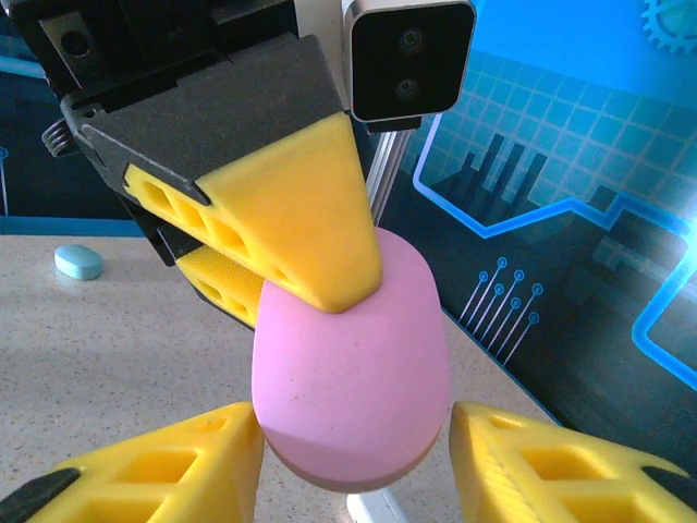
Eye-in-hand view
(1) Relative to the camera, is pixel <503, 277> nearer than pixel <640, 315>?
Solution: nope
(2) need distance pixel <640, 315> to pixel <503, 277>
Give it in centimeters.
Solution: A straight line from pixel <640, 315> to pixel <503, 277> would be 20.2 centimetres long.
(3) Is pixel <236, 491> less than 3 centimetres away from where the picture was taken?
Solution: nope
(4) Along the viewing direction, how far away is pixel <146, 364> (centimeters)?
Solution: Looking through the camera, pixel <146, 364> is about 45.8 centimetres away.
